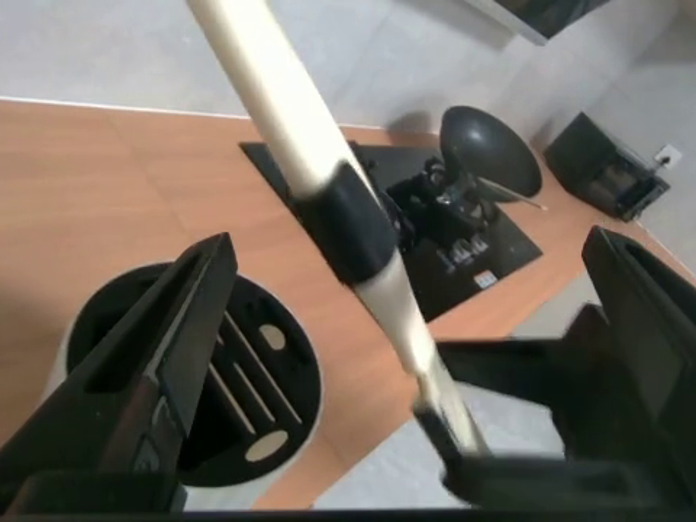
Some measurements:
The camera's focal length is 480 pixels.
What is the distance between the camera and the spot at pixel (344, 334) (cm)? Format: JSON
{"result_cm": 66}
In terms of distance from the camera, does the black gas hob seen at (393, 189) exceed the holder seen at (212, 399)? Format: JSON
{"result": true}
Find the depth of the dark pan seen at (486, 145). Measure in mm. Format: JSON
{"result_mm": 1059}
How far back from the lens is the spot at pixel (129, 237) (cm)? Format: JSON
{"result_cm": 56}
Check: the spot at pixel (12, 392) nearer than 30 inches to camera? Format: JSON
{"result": true}
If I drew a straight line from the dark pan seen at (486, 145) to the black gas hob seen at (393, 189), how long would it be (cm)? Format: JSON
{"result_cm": 27}
